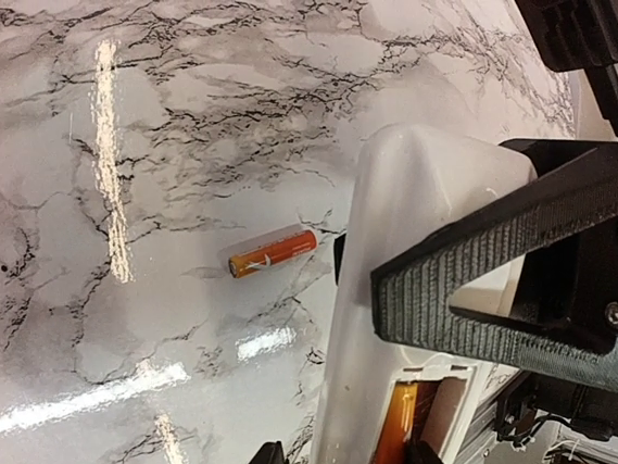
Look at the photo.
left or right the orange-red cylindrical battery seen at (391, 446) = right
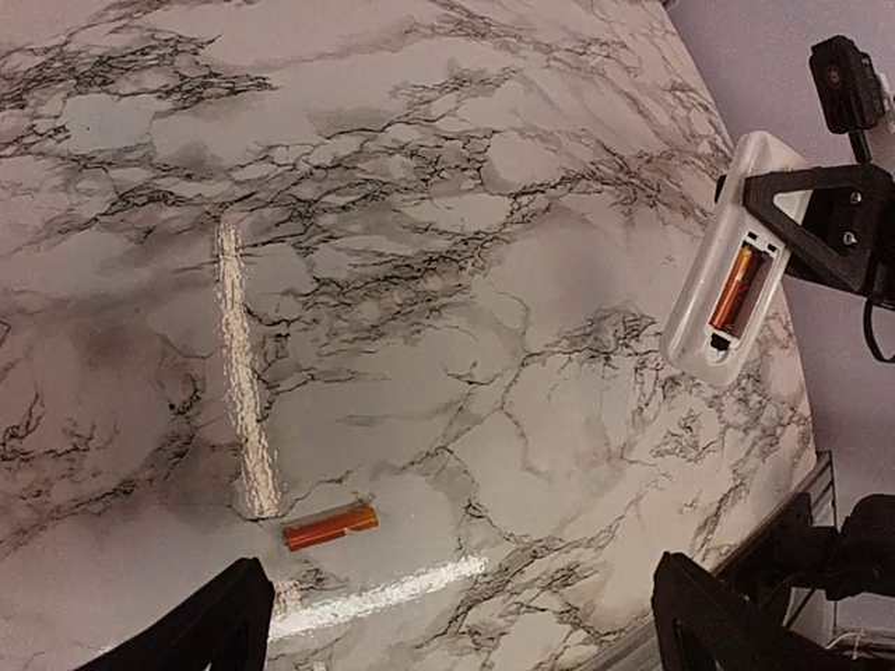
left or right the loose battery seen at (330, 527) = left
